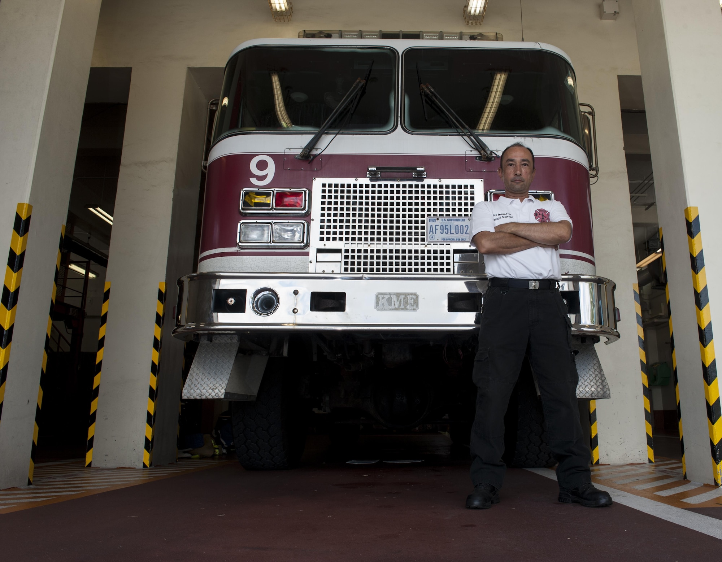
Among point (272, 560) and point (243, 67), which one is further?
point (243, 67)

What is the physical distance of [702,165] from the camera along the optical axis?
13.7ft

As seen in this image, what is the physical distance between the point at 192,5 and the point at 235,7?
0.53 meters

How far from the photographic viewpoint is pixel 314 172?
3807 millimetres

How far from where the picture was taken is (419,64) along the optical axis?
14.0 ft

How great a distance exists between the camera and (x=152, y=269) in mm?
6344

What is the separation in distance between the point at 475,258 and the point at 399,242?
0.47m

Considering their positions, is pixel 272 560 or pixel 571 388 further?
pixel 571 388

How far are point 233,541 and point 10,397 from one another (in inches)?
105

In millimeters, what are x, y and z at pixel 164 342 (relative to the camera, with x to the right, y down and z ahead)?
(-2113, 657, 6363)

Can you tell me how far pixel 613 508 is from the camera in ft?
9.00

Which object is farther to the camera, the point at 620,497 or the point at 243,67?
the point at 243,67

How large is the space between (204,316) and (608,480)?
3.02 m

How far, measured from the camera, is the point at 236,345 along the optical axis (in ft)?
12.5

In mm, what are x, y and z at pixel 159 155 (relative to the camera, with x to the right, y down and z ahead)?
(-2270, -1410, 6652)

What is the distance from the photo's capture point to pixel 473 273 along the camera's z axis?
354 cm

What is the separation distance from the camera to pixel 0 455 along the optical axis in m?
3.91

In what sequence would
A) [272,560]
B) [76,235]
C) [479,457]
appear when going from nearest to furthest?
[272,560], [479,457], [76,235]

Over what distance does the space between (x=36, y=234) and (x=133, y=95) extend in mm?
3141

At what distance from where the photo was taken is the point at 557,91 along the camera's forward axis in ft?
13.9

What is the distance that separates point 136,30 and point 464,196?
5.31m

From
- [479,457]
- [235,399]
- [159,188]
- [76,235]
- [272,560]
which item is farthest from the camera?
[76,235]

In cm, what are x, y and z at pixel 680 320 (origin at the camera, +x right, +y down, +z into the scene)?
(230, 29, 425)
